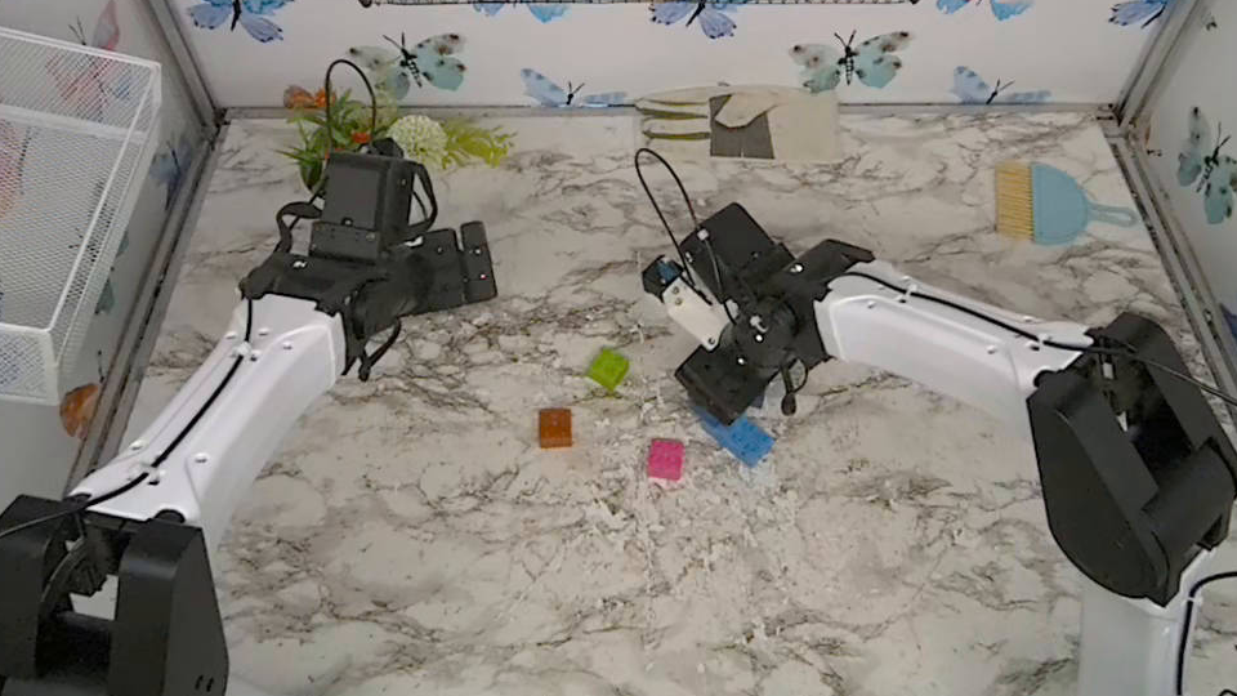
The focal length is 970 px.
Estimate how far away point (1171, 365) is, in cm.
52.9
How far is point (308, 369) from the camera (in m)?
0.574
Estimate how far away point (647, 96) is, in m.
1.258
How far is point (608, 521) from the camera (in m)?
0.903
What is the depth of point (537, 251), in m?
1.108
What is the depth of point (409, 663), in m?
0.826
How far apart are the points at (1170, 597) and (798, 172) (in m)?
0.702
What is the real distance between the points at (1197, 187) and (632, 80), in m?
0.688
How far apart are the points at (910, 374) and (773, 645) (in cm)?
34.5
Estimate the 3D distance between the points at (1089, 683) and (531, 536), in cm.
46.7
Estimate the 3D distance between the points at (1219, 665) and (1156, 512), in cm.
44.9
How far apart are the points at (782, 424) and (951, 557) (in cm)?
19.1
